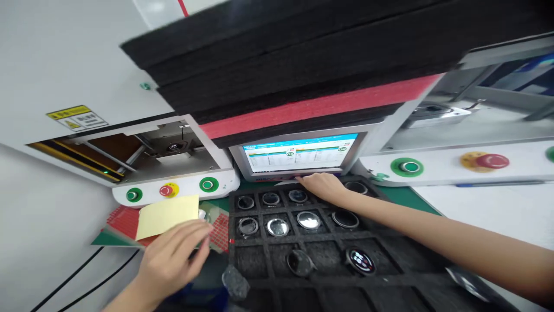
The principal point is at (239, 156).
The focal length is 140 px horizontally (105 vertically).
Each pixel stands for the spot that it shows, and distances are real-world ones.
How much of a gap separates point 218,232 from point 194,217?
0.255ft

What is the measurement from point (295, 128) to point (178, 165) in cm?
39.6

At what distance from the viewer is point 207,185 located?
1.291ft

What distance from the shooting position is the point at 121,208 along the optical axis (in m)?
0.492

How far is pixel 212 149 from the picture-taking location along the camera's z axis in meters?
0.331

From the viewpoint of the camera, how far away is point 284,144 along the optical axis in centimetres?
28.8

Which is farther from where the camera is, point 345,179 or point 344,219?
point 345,179

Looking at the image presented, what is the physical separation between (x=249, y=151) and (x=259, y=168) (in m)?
0.087

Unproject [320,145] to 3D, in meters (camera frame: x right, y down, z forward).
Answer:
(0.168, -0.031, 0.285)

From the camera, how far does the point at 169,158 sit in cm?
48.8

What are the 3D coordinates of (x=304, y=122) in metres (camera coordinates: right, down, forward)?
(0.107, -0.075, 0.226)

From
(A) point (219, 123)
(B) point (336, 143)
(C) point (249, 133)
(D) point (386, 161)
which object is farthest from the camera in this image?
(D) point (386, 161)

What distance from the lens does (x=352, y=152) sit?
29.6 centimetres

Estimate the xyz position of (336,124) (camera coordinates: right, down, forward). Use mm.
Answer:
(168, -73, 238)

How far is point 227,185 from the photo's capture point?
1.307ft

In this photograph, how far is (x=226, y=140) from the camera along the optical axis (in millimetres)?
257

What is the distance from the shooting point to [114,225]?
432mm

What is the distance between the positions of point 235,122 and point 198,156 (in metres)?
0.307

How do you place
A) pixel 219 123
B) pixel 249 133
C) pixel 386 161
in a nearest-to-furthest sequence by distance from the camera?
pixel 219 123 < pixel 249 133 < pixel 386 161

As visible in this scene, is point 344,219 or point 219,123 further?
point 344,219

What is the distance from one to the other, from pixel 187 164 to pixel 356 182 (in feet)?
1.617

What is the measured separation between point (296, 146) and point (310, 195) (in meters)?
0.173

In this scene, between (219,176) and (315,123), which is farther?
(219,176)
